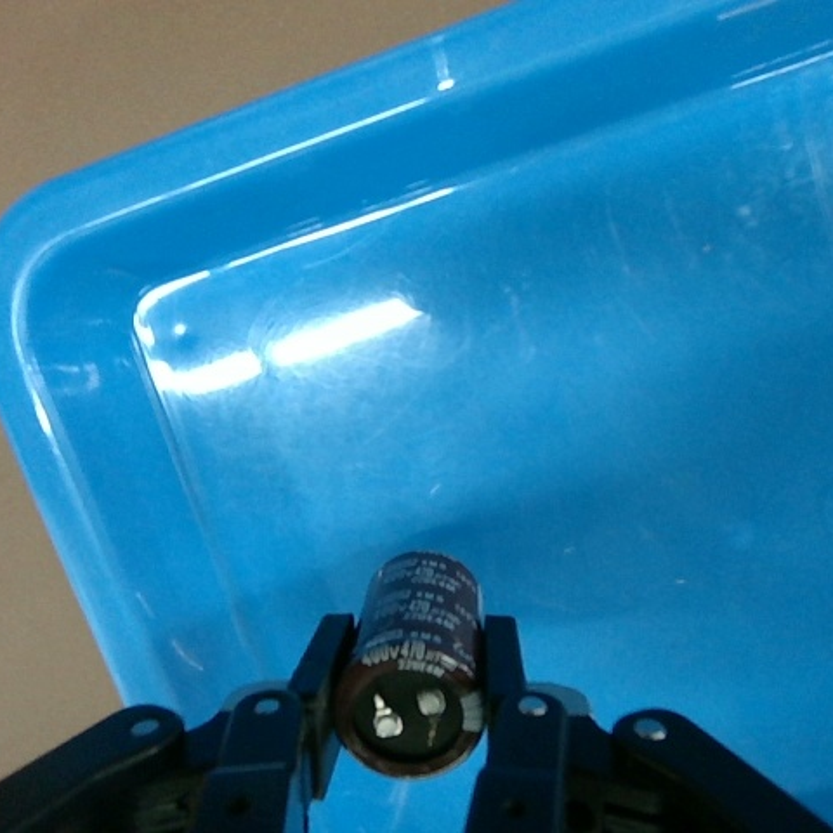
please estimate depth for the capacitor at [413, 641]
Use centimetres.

Approx. 12.1 centimetres.

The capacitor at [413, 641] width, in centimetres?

Approx. 2.4 centimetres.

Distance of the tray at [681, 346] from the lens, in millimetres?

Approx. 169 millimetres.

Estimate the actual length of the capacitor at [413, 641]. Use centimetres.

Approx. 4.6 centimetres.

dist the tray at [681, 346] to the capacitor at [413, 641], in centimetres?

Approx. 9.9 centimetres.

